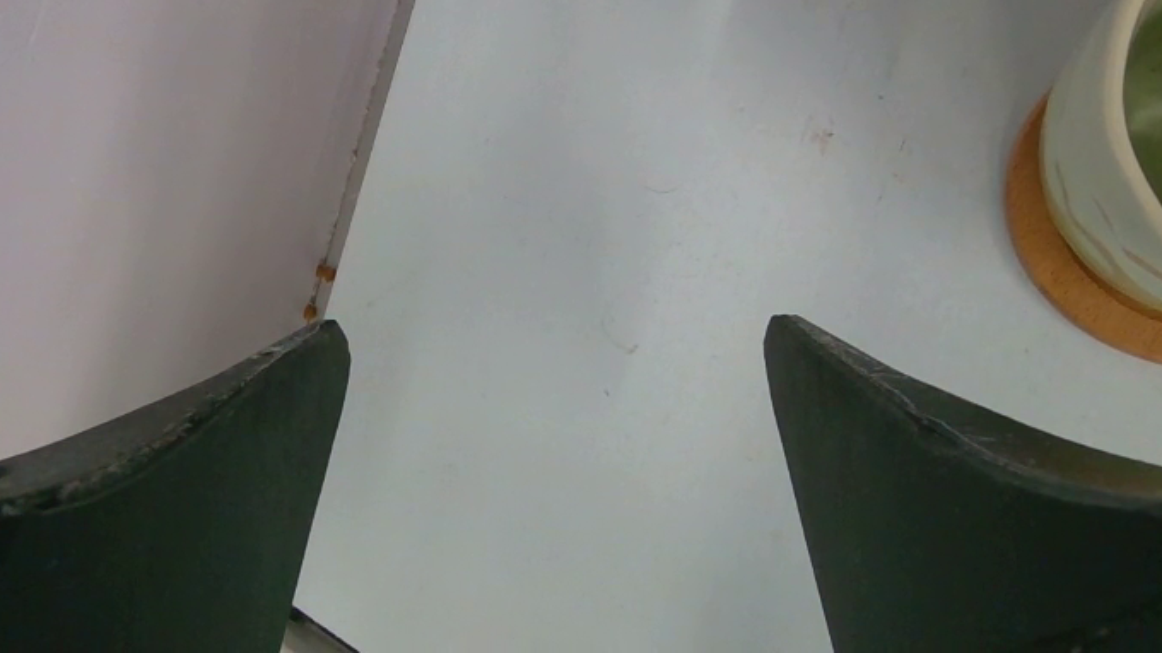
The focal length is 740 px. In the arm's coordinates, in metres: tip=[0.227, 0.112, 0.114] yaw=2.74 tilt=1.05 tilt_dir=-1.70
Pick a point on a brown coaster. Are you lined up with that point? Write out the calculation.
Brown coaster: pixel (1126, 327)
Going straight down, the gripper lands at: (691, 335)
Gap right in the picture ~ 0.116 m
Gap up in the picture ~ 0.000 m
Picture right, in the arm's axes = (cos(yaw), sin(yaw)) = (cos(2.74), sin(2.74)) = (-0.920, 0.391)
Picture up, in the arm's axes = (-sin(yaw), cos(yaw)) = (-0.391, -0.920)
Move = gap right * picture right + gap up * picture up = 0.116 * (-0.920, 0.391) + 0.000 * (-0.391, -0.920) = (-0.107, 0.045) m
New position = tip + move = (0.227, 0.112) + (-0.107, 0.045) = (0.120, 0.157) m
Length of the move = sqrt((-0.107)**2 + 0.045**2) = 0.116 m
Lined up (within 0.02 m)? 0.116 >= 0.02, so no
